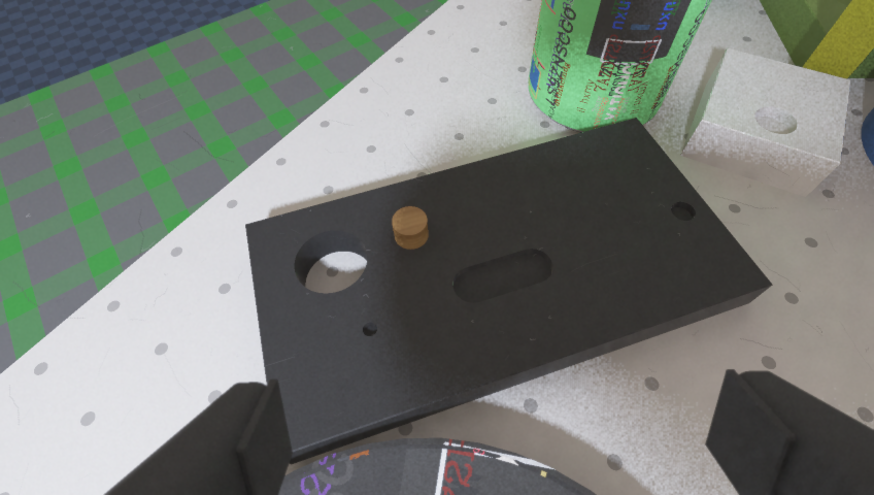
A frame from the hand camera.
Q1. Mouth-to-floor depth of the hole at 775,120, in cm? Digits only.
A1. 0.6

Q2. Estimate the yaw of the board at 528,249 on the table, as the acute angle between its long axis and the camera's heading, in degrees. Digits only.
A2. 74

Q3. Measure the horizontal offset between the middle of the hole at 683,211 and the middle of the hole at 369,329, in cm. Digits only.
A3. 14.1

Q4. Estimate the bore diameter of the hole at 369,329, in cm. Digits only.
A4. 0.6

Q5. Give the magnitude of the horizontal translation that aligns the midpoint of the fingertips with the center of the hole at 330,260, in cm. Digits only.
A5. 9.7

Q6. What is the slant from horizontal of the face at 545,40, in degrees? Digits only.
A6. 90

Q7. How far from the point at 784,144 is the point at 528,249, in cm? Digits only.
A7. 12.9

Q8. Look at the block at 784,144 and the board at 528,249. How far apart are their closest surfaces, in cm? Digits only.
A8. 2.1

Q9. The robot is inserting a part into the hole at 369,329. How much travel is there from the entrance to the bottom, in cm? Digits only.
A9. 0.3

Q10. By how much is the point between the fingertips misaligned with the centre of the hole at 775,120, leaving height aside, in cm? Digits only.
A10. 20.7

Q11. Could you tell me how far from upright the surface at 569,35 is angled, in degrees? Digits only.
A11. 0

